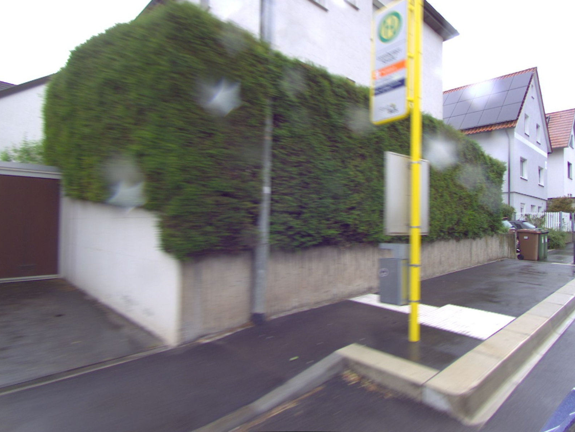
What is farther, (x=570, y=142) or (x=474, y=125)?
(x=570, y=142)

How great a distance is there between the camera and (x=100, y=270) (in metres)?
5.85

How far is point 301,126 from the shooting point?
4658 millimetres

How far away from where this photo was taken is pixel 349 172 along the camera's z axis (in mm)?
5377

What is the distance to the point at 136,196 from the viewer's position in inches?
173

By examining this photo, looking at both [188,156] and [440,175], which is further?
[440,175]

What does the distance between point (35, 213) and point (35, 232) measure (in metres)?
0.37

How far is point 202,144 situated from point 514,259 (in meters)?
10.2

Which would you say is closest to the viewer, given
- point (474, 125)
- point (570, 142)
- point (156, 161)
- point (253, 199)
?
point (156, 161)

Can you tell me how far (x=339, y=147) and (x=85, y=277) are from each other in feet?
16.4

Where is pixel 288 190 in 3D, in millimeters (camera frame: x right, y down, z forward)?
(9, -320, 4601)

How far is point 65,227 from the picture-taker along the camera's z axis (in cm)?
786

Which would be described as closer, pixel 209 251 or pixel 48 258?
pixel 209 251

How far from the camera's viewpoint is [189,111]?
363cm

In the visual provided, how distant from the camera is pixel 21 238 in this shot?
24.6 ft

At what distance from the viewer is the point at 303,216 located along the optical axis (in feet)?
15.9

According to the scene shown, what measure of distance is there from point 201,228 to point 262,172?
3.41 feet

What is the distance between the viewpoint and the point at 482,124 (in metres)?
20.7

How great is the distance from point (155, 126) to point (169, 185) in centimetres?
63

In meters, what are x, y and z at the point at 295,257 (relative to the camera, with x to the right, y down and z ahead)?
(0.12, 0.55, 4.94)

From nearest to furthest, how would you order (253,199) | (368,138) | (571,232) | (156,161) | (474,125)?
(156,161) < (253,199) < (368,138) < (571,232) < (474,125)

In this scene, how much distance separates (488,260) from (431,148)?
481cm

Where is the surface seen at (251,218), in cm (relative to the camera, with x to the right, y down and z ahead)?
(-47, 4, 470)
